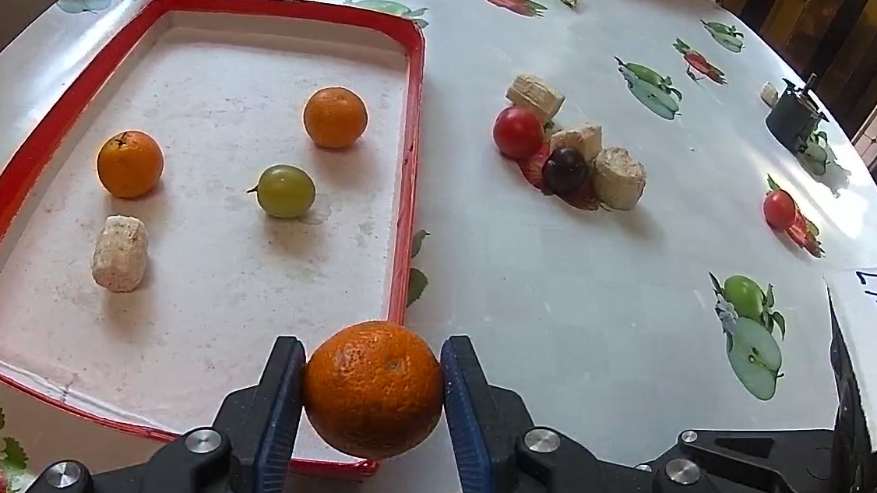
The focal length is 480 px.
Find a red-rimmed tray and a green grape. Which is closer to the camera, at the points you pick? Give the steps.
Red-rimmed tray: pixel (406, 152), depth: about 24.9 cm
Green grape: pixel (287, 191), depth: about 22.1 cm
Compare the depths: 22.1 < 24.9
Answer: green grape
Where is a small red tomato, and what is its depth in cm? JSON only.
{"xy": [779, 208], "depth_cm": 28.2}
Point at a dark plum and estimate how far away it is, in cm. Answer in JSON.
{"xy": [565, 169], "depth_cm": 26.3}
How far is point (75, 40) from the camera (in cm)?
31.2
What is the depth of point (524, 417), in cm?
8.7
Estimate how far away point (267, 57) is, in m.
0.319
